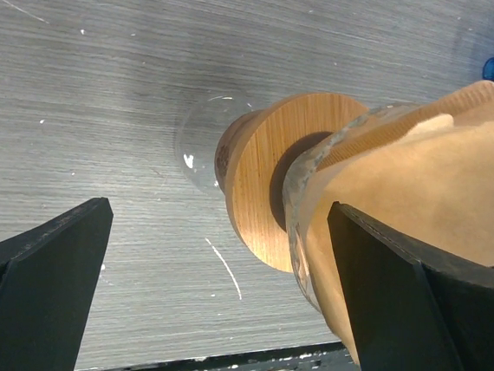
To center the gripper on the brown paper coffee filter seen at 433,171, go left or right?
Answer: right
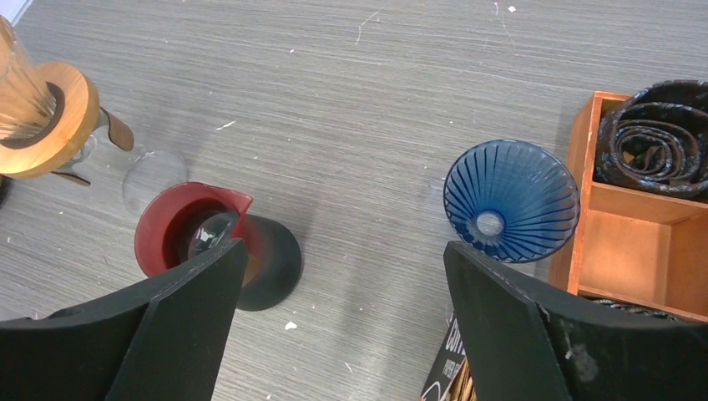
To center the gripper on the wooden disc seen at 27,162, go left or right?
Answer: left
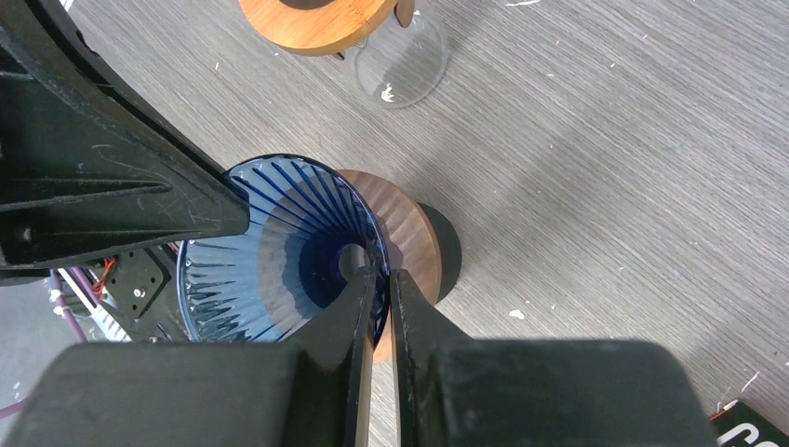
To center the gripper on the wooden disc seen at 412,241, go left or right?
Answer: right
